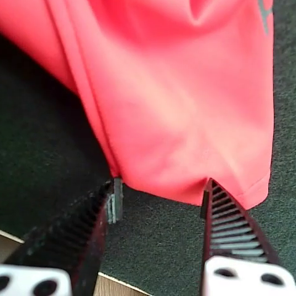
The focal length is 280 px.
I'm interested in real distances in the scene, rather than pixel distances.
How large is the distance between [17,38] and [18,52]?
17 millimetres

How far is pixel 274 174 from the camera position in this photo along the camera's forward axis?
0.537 feet

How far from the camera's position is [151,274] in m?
0.21

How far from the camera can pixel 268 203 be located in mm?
177

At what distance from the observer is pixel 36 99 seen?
0.412 feet

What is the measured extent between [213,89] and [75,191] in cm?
9.4

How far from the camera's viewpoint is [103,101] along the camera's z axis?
0.11 m

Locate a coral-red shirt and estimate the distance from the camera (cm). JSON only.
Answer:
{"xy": [187, 92], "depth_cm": 11.9}

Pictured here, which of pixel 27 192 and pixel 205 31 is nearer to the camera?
pixel 205 31

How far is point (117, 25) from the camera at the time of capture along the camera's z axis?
9.9 cm

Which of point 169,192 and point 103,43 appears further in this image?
point 169,192

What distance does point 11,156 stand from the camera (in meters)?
0.14

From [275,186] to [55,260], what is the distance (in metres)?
0.14

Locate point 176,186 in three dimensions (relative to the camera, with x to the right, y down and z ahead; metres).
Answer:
(0.013, 0.018, 0.134)

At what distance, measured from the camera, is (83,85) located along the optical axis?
104 mm

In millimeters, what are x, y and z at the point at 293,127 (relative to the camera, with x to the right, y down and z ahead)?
(75, -11, 146)

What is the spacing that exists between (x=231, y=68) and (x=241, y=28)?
0.01 metres
